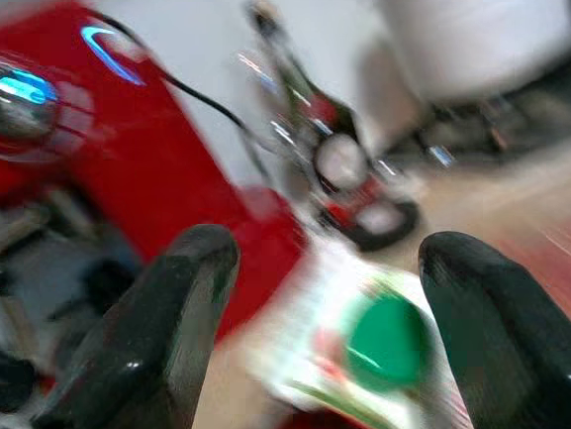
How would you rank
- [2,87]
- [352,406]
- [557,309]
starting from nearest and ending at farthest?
[557,309]
[352,406]
[2,87]

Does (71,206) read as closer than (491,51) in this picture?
Yes

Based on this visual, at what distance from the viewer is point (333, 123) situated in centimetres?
46.8

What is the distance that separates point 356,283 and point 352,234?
22.2 cm

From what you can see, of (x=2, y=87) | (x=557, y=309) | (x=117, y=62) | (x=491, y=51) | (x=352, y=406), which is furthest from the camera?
(x=491, y=51)

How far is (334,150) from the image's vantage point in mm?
469

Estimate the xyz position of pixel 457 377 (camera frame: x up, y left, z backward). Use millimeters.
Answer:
(-35, -37, -85)

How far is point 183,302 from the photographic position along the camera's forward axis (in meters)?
0.065

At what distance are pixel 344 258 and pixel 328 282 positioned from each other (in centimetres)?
1.6

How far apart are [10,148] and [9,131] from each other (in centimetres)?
1.1

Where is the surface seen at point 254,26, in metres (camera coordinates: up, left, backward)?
(0.215, 0.035, -0.455)

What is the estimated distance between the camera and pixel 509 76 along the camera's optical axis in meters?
0.426

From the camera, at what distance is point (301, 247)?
0.380 meters

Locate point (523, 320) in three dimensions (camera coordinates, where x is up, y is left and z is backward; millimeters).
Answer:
(-16, -37, -61)

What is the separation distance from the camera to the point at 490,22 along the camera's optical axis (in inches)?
15.91

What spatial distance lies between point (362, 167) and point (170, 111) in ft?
0.811

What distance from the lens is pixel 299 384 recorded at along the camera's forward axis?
0.113 m

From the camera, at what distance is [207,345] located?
0.083 m

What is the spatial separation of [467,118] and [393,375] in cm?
45.8

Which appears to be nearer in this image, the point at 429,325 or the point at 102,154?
the point at 429,325

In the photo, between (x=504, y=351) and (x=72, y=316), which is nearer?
(x=504, y=351)

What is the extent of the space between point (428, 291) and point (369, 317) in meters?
0.024

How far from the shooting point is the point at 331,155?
46.9cm
